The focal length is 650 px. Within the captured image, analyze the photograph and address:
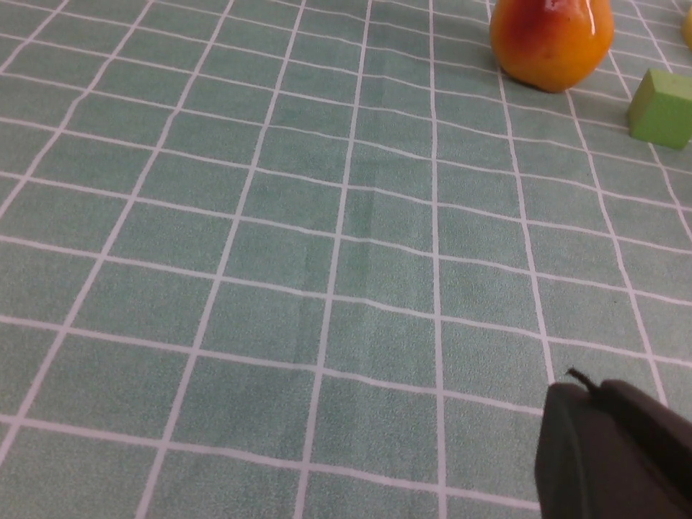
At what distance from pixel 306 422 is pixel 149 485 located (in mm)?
55

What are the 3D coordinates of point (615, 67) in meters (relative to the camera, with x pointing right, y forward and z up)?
(0.198, 0.485, 0.141)

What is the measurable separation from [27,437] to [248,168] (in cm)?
16.3

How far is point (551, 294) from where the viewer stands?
29.8 cm

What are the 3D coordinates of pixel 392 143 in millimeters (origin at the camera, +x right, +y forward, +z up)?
(26, 359, 64)

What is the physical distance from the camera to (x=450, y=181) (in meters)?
0.34

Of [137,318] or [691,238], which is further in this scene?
[691,238]

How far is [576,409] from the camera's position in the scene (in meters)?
0.10

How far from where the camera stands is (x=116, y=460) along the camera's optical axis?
8.08 inches

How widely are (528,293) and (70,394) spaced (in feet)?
0.64

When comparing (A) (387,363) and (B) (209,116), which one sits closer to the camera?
(A) (387,363)

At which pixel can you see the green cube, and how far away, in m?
[667, 108], 0.400 m

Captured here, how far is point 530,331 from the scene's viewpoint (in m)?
0.28

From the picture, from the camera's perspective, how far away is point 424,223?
1.036ft

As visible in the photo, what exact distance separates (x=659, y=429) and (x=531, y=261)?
0.22 metres

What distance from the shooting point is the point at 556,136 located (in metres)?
0.40

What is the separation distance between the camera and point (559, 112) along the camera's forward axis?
42.0cm

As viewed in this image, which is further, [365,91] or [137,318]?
[365,91]
